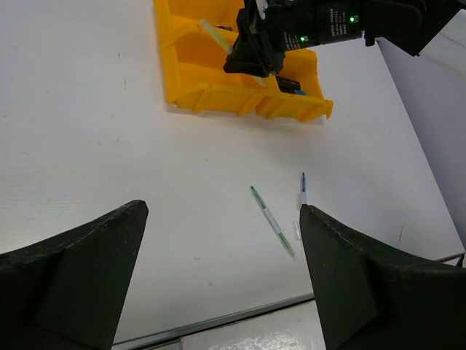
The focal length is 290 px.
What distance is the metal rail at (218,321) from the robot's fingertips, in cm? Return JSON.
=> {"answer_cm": 30.4}
